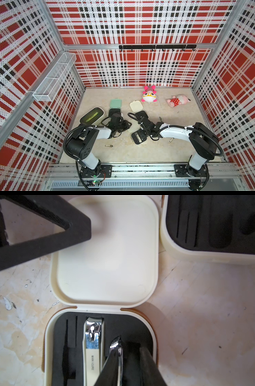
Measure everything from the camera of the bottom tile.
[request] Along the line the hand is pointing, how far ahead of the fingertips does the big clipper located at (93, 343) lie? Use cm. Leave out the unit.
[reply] 1.5
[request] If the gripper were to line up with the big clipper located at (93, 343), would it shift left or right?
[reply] left
